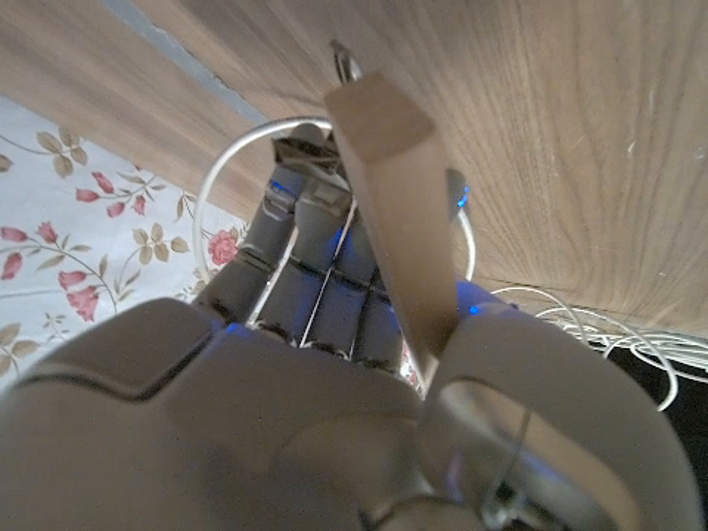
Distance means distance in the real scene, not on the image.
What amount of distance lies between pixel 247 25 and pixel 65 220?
13.37 inches

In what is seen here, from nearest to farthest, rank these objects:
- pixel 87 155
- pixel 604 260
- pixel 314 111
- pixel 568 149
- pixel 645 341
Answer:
1. pixel 568 149
2. pixel 314 111
3. pixel 604 260
4. pixel 87 155
5. pixel 645 341

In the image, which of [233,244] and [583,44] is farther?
[233,244]

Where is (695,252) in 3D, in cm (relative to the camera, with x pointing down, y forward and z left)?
(-0.7, 23.0, -22.7)

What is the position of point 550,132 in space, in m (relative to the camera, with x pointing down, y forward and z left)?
(-0.057, 0.158, -0.090)

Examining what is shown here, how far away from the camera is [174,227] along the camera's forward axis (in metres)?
0.436

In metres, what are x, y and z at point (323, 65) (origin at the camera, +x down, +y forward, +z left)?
(-0.086, 0.155, 0.014)

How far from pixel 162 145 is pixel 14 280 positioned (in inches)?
8.04

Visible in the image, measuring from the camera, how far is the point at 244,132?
239 mm

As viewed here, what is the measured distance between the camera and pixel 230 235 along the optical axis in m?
0.503

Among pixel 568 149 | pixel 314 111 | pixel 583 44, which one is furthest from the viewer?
pixel 314 111

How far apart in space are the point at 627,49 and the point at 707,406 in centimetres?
149.9

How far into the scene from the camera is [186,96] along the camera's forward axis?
0.212 m

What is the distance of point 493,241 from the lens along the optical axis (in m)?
0.309

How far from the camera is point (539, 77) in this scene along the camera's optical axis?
0.430 ft

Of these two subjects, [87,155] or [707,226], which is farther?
[87,155]

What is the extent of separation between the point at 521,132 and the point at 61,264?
44.4 centimetres

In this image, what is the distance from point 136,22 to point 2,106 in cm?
27.0

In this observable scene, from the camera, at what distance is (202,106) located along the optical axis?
21.9 cm

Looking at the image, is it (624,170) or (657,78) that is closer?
(657,78)

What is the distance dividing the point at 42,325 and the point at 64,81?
242 mm

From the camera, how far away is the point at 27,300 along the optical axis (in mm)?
326

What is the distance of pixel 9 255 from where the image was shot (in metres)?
0.313
